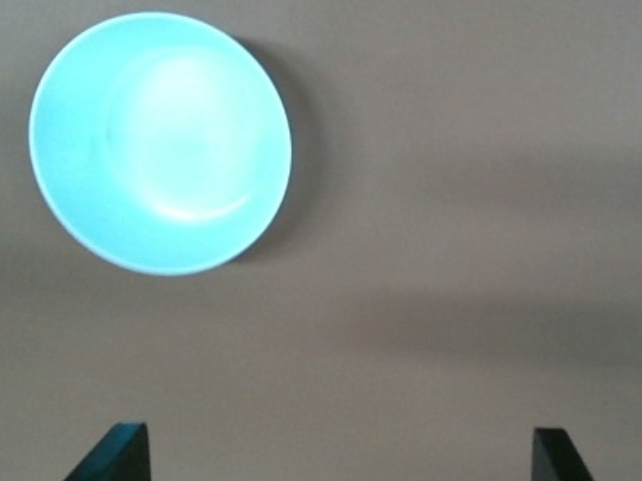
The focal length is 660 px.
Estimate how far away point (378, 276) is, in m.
0.354
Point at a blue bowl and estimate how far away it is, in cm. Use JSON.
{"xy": [158, 124], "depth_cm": 33.4}
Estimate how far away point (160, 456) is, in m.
0.373
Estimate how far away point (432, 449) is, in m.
0.372
